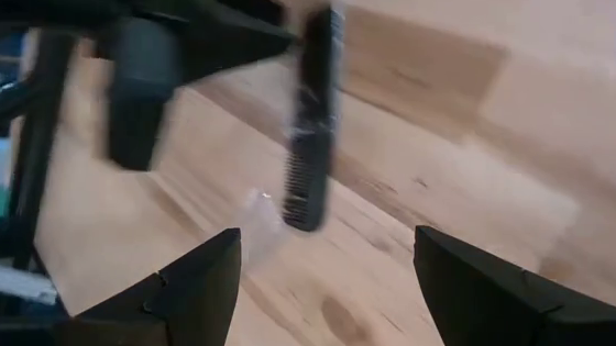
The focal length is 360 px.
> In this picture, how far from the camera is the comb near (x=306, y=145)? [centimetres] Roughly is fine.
21 cm
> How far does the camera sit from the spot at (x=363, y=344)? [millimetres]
185 mm
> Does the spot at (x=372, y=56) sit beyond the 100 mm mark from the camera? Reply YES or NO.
YES
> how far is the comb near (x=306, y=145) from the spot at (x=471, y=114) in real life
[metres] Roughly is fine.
0.09 m
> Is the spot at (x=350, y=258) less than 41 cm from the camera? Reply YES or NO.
YES
